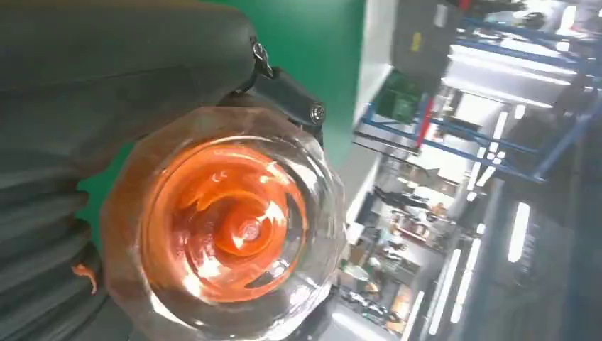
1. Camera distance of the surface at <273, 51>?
Looks like 484 mm.
